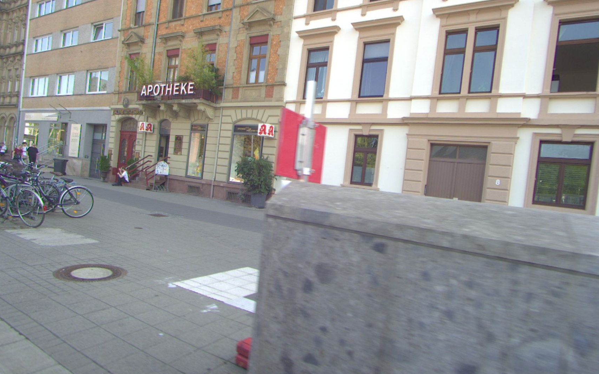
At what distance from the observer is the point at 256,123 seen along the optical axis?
16.1 meters

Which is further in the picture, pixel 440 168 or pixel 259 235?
pixel 440 168

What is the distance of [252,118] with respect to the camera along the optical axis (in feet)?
52.6

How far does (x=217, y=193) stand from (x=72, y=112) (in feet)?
50.2

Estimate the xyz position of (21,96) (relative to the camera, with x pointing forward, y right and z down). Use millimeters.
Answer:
(28927, -23093, -7194)

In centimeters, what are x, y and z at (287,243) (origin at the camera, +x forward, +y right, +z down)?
(806, -28, 126)

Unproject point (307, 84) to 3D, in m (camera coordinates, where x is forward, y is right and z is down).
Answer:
(2.36, 0.06, -0.66)

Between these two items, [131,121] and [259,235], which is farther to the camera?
[131,121]

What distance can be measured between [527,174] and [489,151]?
1.26 m

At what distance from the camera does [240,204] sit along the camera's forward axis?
16.1 m

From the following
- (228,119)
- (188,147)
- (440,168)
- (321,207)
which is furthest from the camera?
(188,147)

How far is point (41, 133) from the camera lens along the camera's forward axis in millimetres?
26984

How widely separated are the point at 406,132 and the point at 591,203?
5.69 m

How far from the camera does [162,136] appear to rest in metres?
20.0

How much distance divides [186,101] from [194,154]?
2.83m

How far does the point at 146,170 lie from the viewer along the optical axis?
17.8 meters

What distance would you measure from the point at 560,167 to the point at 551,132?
1.03 m

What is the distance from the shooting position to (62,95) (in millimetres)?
25808

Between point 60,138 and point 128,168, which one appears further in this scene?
point 60,138

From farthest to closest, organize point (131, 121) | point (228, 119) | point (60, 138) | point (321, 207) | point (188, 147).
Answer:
point (60, 138) > point (131, 121) > point (188, 147) > point (228, 119) > point (321, 207)

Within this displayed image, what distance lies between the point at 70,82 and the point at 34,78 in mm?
5070

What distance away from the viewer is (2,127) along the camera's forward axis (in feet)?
103

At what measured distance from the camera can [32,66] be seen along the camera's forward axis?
2817cm
